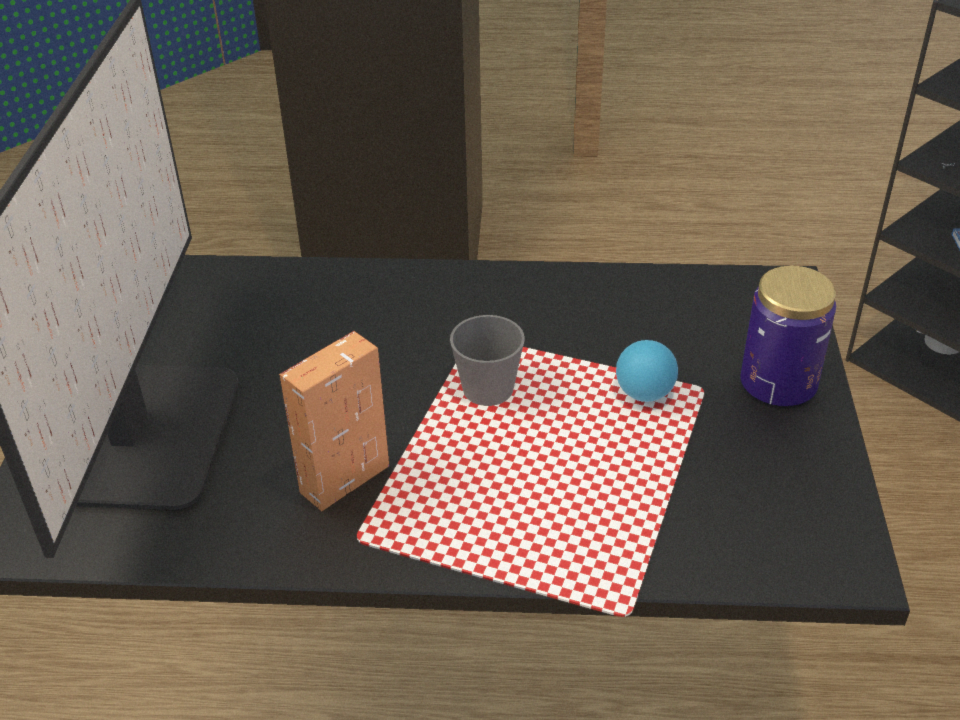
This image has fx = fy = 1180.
[request] depth check: the cup at (487, 346) vs the monitor at (100, 304), which is farther
Use a full sentence.
[reply] From the camera's viewpoint, the farther of the cup at (487, 346) and the monitor at (100, 304) is the cup.
[request] Find the depth of the point at (823, 338). Use feet. No need to be exact. Use a full sentence.
[reply] The depth of the point at (823, 338) is 4 ft.
[request] Under 3 ft from the camera, the ball at (647, 370)? Answer yes or no.
[reply] No
[request] Give the depth of the box at (336, 419) relative to the camera. Use feet. No need to be exact. Use a full sentence.
[reply] Relative to the camera, the box at (336, 419) sits at a depth of 4 ft.
[request] how about the point at (955, 208), is it farther than 4 ft from the camera
Answer yes or no.
[reply] Yes
[request] Please tell me the depth of the point at (303, 327) as seen from the camera. Use feet. No need to be exact. Use a full sentence.
[reply] The point at (303, 327) appears at a camera distance of 5 ft.
[request] Has the point at (601, 196) got more than 20 ft of space between it and the camera? Answer yes or no.
[reply] No
